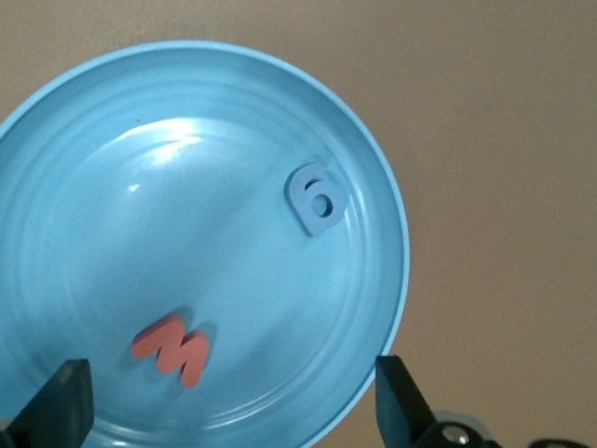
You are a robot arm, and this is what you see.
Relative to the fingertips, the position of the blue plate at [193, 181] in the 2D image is higher.
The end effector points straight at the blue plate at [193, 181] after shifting 2 cm left and 6 cm up.
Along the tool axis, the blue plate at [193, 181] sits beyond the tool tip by 7 cm.
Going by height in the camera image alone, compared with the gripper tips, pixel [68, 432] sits lower.
